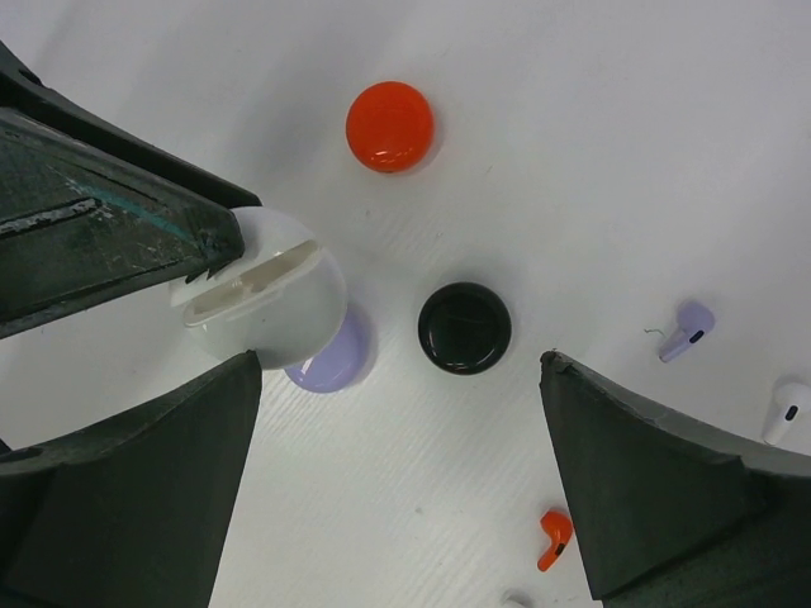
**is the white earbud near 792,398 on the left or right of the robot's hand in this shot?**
Right

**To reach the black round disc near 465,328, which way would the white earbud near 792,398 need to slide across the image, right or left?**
Left

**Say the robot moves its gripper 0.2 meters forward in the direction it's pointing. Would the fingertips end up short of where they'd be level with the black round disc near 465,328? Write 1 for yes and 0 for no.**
0

